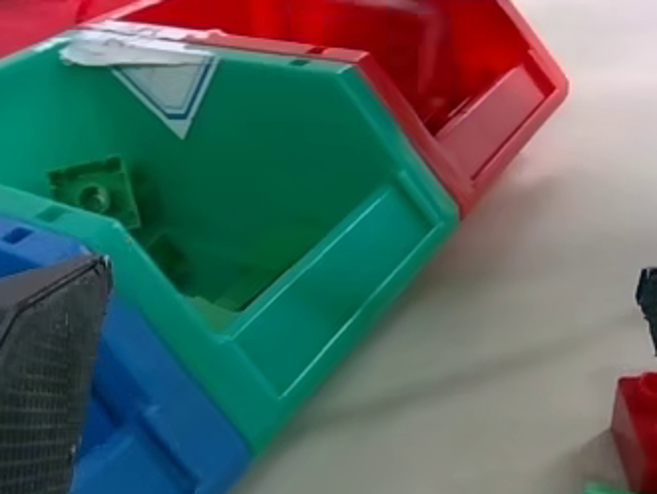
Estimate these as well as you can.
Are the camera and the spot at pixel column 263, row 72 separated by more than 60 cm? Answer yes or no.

no

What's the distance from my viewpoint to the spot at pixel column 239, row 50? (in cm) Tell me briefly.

27.7 cm or so.

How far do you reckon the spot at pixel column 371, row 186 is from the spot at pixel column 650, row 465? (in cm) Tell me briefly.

Just about 12.4 cm.

